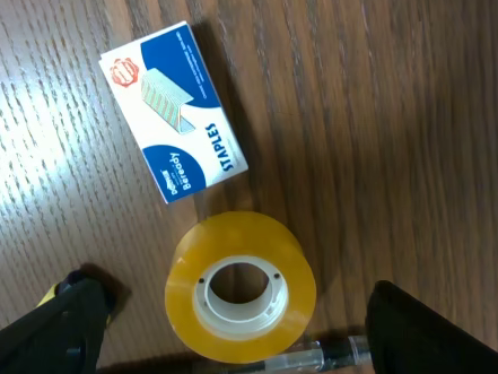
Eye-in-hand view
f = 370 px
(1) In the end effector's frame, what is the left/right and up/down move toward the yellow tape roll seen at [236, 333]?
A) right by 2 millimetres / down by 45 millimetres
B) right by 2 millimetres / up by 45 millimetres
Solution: A)
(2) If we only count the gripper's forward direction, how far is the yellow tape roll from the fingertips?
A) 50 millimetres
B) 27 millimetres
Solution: B)
